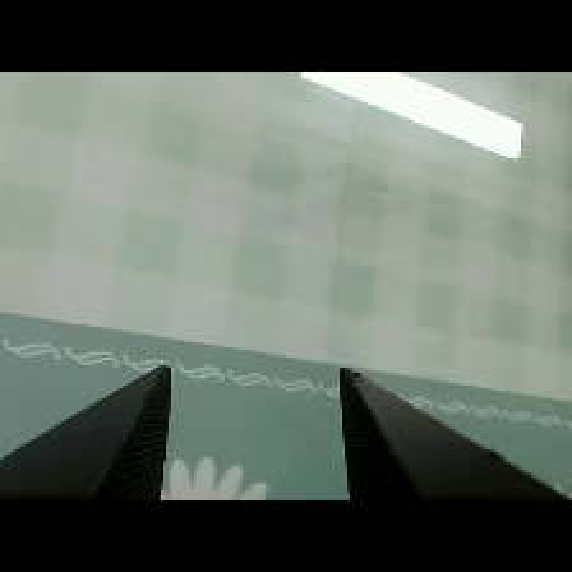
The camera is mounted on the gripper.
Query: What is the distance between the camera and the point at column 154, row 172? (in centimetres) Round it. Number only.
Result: 40
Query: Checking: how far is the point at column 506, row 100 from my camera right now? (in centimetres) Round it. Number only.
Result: 55
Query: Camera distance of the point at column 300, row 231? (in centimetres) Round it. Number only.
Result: 44
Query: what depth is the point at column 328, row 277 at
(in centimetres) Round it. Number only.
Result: 44
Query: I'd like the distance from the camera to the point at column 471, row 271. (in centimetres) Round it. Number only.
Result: 50
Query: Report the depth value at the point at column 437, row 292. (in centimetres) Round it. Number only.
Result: 48
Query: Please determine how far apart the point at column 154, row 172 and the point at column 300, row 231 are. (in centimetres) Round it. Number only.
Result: 11
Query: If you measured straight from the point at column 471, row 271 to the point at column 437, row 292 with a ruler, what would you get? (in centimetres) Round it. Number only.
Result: 4
